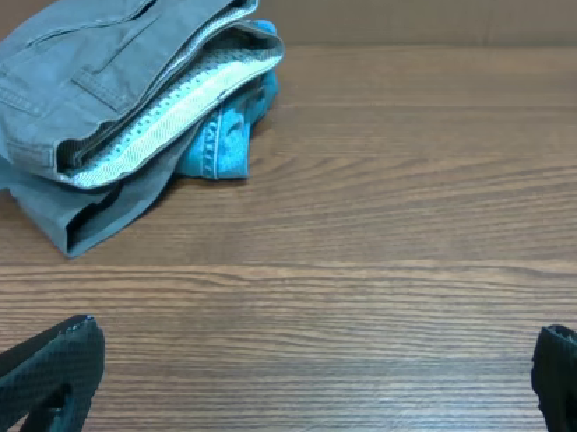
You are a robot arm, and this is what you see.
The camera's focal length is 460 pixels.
(1) fingertips—the blue fabric @ [215, 157] distance? In centimetres, please. No need to be exact. Spell it out.
Solution: Twenty-eight centimetres
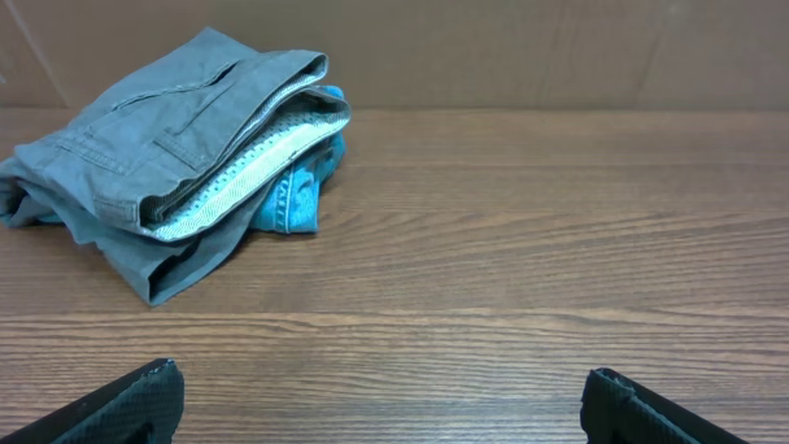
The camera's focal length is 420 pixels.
(2) fingertips—the blue fabric @ [287, 212] distance? In centimetres, please. No need to be exact. Spell it out.
Solution: Twenty-nine centimetres
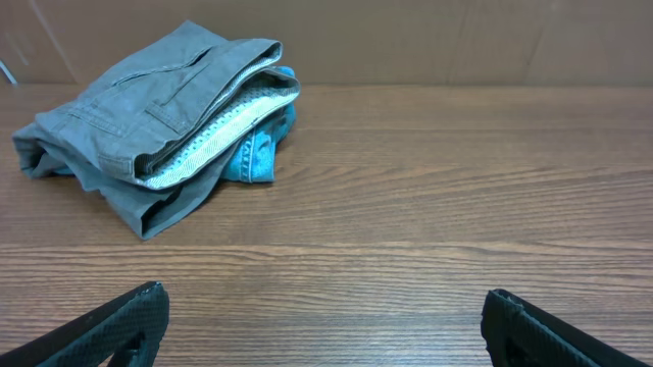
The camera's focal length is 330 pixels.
(3) fingertips—the blue fabric @ [250, 166] distance? In centimetres, please. No need to be exact. Spell it out.
Solution: Twenty-eight centimetres
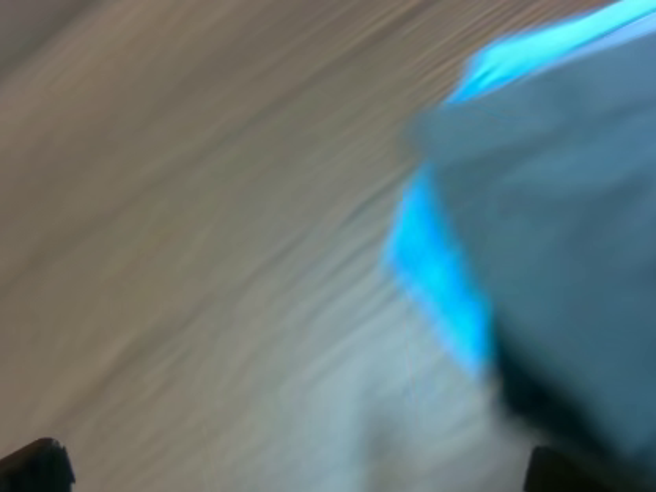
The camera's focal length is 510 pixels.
(4) fingertips—the blue fabric @ [433, 269] distance? In centimetres, please. No need to be exact. Spell it out.
Solution: Eighteen centimetres
